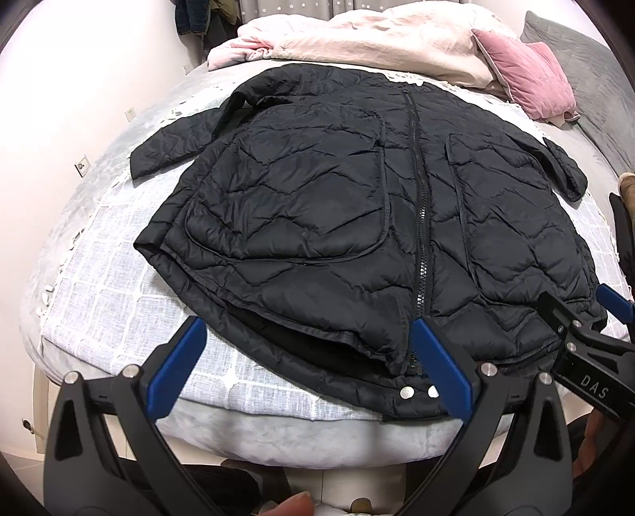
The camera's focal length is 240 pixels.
> What's the depth of the spot at <442, 261> in this frame in meters? A rough figure will do.
0.21 metres
> i need the depth for the spot at <381, 295>
Report lengths in meters. A rough figure will do.
0.18 metres
> depth of the spot at <366, 205>
Report lengths in meters. A rough figure will do.
0.24 metres
> Between the spot at <442, 261> and the spot at <158, 329>, what's the distance in meters? A rough figure will do.
0.28 metres
> The spot at <148, 285> — depth in meters? A rough figure will do.
0.23 metres
> closer one? the spot at <355, 51> / the spot at <158, 329>
The spot at <158, 329>
> Need depth of the spot at <132, 211> from the camera. Report lengths in meters. A rough figure will do.
0.29 metres
> Based on this photo, what's the distance between the spot at <148, 285> and the spot at <366, 205> in meters? A rough figure will do.
0.25 metres
